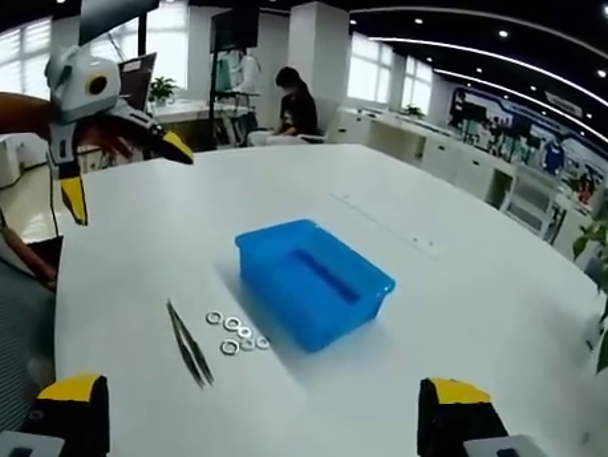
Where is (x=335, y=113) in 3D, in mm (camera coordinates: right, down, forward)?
(314, -1084, 2498)

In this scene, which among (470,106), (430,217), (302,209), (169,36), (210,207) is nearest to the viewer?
(210,207)

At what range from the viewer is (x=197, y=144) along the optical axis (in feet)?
7.704

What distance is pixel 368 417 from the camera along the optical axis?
209 mm

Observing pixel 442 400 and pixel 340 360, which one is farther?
pixel 340 360

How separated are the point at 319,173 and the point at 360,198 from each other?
177mm

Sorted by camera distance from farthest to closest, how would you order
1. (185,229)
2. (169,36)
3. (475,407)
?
(169,36)
(185,229)
(475,407)

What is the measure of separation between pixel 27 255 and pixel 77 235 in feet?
1.585

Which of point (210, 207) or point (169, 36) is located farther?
point (169, 36)

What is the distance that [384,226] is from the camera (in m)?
0.554

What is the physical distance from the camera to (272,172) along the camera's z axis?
2.476 feet

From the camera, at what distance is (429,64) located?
521.4 cm

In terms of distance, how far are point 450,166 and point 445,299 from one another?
2.401 m

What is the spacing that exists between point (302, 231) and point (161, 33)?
441.7cm

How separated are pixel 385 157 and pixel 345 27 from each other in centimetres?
412.4

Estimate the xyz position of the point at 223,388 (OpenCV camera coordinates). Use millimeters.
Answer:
(-69, 143, 215)

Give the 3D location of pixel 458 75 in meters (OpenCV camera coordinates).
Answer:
(3.496, -3.426, 4.859)

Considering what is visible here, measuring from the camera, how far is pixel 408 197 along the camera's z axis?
2.425 feet

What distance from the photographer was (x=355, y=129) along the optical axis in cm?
335.3

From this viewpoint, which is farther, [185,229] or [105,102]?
[185,229]

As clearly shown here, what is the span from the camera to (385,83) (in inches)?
199.82

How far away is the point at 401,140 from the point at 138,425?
135.48 inches

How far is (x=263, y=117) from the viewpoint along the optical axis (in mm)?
3633
